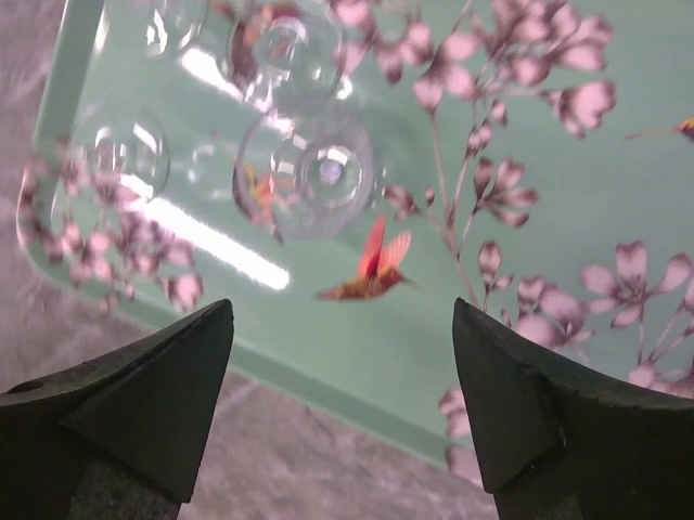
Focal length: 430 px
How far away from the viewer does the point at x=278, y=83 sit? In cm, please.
That's 26.0 cm.

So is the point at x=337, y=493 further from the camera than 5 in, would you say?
yes

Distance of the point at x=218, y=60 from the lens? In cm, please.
Around 26.4 cm.

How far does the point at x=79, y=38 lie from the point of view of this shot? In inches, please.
I'd estimate 10.8 in.

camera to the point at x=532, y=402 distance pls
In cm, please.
Estimated at 7.9 cm.

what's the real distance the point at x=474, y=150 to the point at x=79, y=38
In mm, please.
Roughly 261 mm in a straight line.

